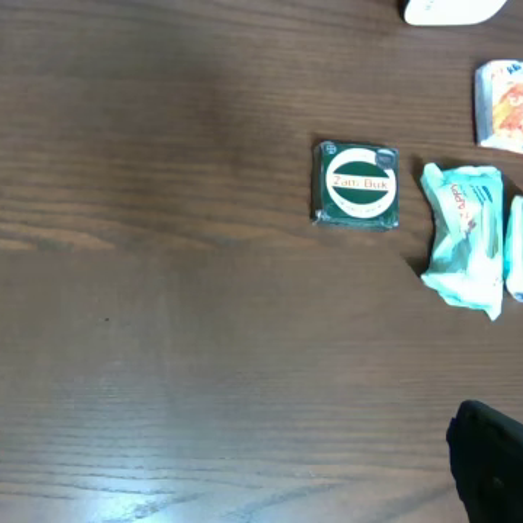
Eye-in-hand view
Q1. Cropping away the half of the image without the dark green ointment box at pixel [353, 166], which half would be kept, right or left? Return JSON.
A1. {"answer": "right"}

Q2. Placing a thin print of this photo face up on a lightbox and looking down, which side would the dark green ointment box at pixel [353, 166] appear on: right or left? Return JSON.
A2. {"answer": "right"}

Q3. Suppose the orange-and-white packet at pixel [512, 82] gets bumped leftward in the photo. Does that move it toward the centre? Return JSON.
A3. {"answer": "yes"}

